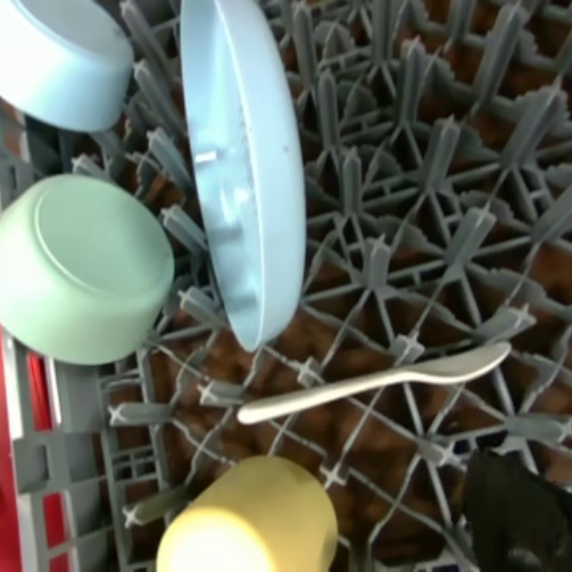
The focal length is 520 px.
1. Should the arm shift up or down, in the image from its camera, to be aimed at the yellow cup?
down
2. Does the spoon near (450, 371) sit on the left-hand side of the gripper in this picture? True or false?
false
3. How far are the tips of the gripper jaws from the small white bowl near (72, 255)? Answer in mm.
~204 millimetres
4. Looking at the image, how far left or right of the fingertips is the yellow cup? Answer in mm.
right by 16 millimetres
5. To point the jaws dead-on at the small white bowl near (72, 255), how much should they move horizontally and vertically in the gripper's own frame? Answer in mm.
left by 79 millimetres / down by 29 millimetres
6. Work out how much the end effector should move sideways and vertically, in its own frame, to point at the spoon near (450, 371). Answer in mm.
right by 128 millimetres / down by 90 millimetres
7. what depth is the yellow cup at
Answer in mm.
~220 millimetres
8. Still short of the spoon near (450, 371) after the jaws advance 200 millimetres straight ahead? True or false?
false
